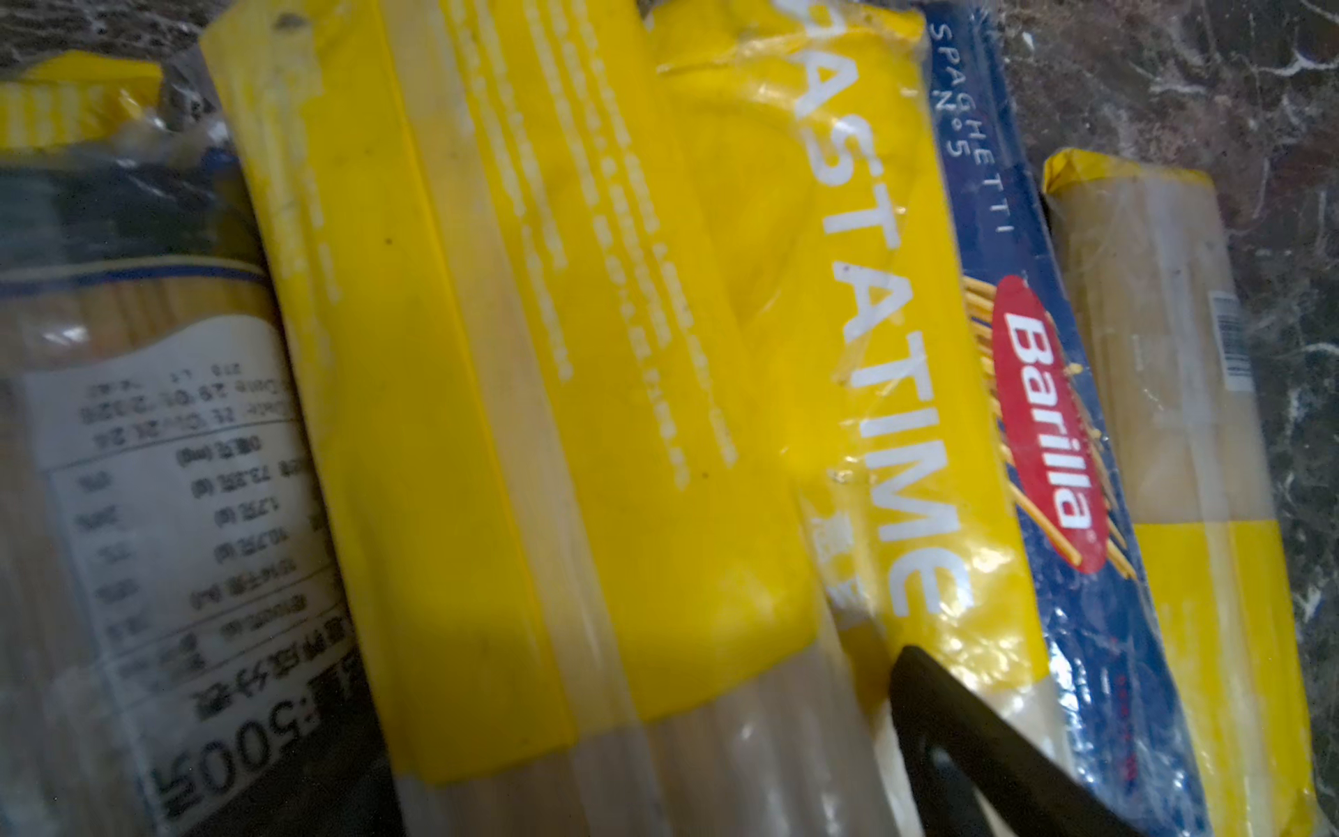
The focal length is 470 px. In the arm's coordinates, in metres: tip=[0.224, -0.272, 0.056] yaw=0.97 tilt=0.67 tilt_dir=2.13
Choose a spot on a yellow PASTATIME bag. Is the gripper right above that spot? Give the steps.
Yellow PASTATIME bag: pixel (583, 582)
Going straight down, the gripper lands at: (652, 675)
Offset right in the image: about -0.019 m
Offset up in the image: about 0.024 m
Image right, in the arm's axes = (cos(yaw), sin(yaw)) = (cos(0.97), sin(0.97)) = (0.565, 0.825)
Image up, in the arm's axes = (-sin(yaw), cos(yaw)) = (-0.825, 0.565)
Move = offset right * image right + offset up * image up = -0.019 * (0.565, 0.825) + 0.024 * (-0.825, 0.565) = (-0.031, -0.002) m
Goal = tip + move = (0.224, -0.272) + (-0.031, -0.002) = (0.193, -0.274) m
Distance to move = sqrt((-0.031)^2 + (-0.002)^2) = 0.031 m
Lined up (within 0.02 m)? 0.031 >= 0.02, so no
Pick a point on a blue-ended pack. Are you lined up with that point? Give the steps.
Blue-ended pack: pixel (1099, 626)
Going straight down, the gripper lands at: (652, 675)
Offset right in the image: about 0.130 m
Offset up in the image: about -0.003 m
Image right, in the arm's axes = (cos(yaw), sin(yaw)) = (cos(0.97), sin(0.97)) = (0.565, 0.825)
Image up, in the arm's axes = (-sin(yaw), cos(yaw)) = (-0.825, 0.565)
Move = offset right * image right + offset up * image up = 0.130 * (0.565, 0.825) + (-0.003) * (-0.825, 0.565) = (0.076, 0.106) m
Goal = tip + move = (0.224, -0.272) + (0.076, 0.106) = (0.300, -0.166) m
Distance to move = sqrt(0.076^2 + 0.106^2) = 0.130 m
Lined up (within 0.02 m)? 0.130 >= 0.02, so no
